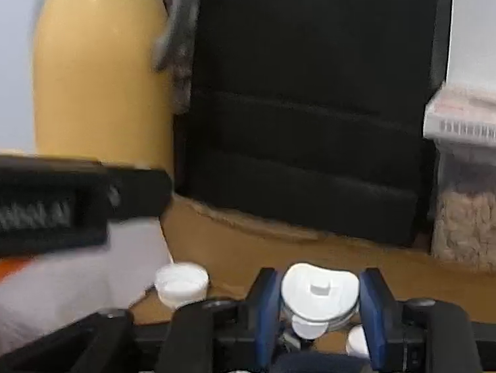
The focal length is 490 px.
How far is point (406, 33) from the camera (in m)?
0.403
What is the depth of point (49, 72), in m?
0.372
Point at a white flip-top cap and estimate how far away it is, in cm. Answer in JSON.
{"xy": [319, 297], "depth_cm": 14.4}
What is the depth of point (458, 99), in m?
0.419
